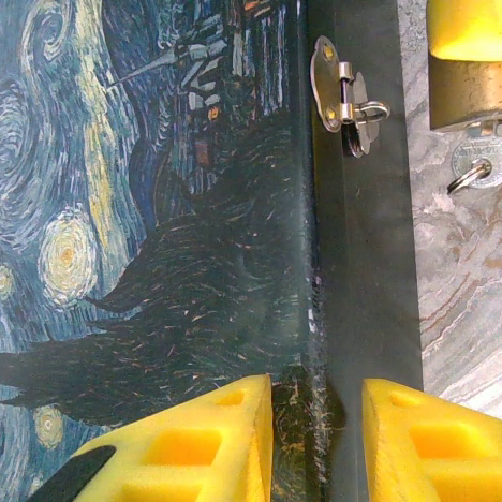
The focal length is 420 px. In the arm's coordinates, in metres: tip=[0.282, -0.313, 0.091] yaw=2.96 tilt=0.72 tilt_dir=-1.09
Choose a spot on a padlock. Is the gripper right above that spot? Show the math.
Padlock: pixel (491, 94)
Going straight down, the gripper lands at: (316, 403)
Offset right in the image ≈ 0.038 m
Offset up in the image ≈ 0.067 m
Image right, in the arm's axes = (cos(yaw), sin(yaw)) = (cos(2.96), sin(2.96)) = (-0.984, 0.181)
Image up, in the arm's axes = (-sin(yaw), cos(yaw)) = (-0.181, -0.984)
Move = offset right × image right + offset up × image up = 0.038 × (-0.984, 0.181) + 0.067 × (-0.181, -0.984) = (-0.050, -0.059) m
New position = tip + move = (0.282, -0.313) + (-0.050, -0.059) = (0.232, -0.372) m
Distance to move = √((-0.050)² + (-0.059)²) = 0.077 m
Lined up (within 0.02 m)? 0.077 ≥ 0.02, so no
